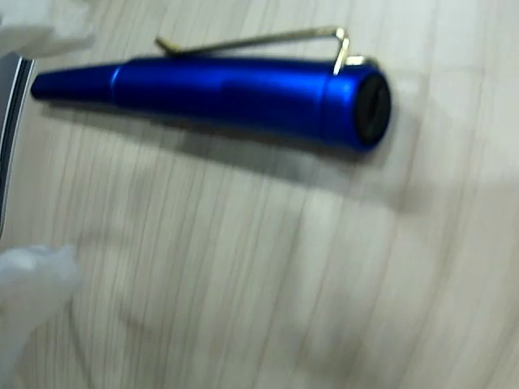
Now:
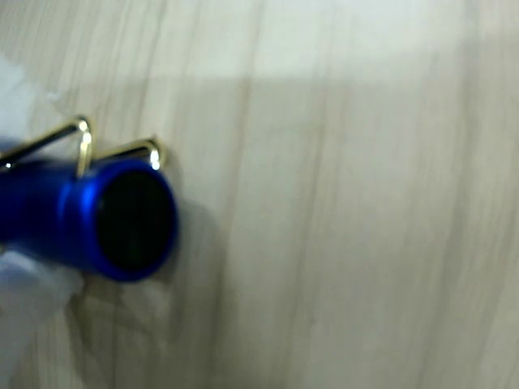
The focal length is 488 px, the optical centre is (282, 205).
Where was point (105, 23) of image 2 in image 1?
out of view
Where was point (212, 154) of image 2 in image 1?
[406, 79]
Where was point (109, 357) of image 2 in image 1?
[286, 243]
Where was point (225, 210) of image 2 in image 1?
[416, 116]
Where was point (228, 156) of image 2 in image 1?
[419, 81]
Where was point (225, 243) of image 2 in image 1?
[415, 138]
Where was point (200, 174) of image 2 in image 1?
[397, 92]
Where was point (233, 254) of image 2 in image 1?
[421, 145]
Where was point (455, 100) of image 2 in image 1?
out of view
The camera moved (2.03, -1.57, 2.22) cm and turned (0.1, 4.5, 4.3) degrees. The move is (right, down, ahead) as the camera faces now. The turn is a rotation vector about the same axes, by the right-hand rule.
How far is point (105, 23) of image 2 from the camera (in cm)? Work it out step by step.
Same point in image 1: out of view, so can't triangulate
Depth: about 6.5 cm
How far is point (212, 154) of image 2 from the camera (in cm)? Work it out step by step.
Same point in image 1: (406, 79)
Lens distortion: too large to triangulate
Depth: about 5.3 cm
